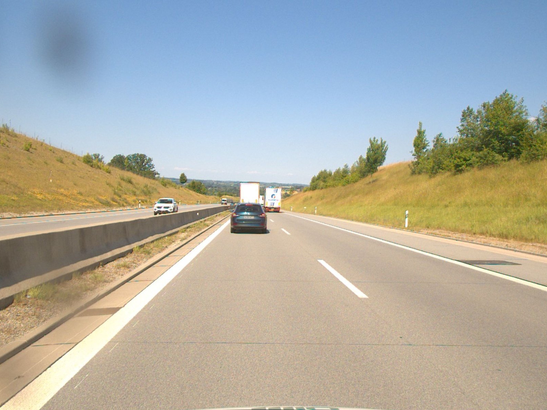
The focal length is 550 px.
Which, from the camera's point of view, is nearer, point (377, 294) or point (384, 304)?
point (384, 304)

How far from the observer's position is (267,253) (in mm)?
16479

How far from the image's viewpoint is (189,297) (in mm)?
8748

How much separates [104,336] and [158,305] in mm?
1811

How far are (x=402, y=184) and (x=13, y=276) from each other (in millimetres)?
58742

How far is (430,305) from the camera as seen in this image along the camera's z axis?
839 cm

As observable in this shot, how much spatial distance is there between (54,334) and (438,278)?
7820 mm

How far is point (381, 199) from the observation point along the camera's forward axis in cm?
5789

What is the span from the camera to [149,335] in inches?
250

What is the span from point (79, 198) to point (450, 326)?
205ft

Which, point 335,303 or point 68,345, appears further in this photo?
point 335,303

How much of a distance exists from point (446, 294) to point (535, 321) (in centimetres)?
206

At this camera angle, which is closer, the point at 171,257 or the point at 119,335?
the point at 119,335

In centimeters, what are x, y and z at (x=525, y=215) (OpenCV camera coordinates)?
(1127, 44, 2484)

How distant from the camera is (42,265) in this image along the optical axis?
9.00 m

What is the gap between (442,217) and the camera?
34.2 m

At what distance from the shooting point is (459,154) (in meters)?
50.4

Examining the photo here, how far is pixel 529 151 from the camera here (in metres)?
38.6

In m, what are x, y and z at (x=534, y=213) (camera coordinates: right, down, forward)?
(11.62, 0.36, 24.76)

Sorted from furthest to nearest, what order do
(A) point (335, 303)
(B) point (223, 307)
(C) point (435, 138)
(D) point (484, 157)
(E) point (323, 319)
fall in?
(C) point (435, 138), (D) point (484, 157), (A) point (335, 303), (B) point (223, 307), (E) point (323, 319)

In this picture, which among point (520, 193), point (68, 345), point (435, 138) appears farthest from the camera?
point (435, 138)

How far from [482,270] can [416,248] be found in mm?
6311

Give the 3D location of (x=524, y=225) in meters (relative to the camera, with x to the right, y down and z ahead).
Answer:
(10.33, 0.80, 22.92)
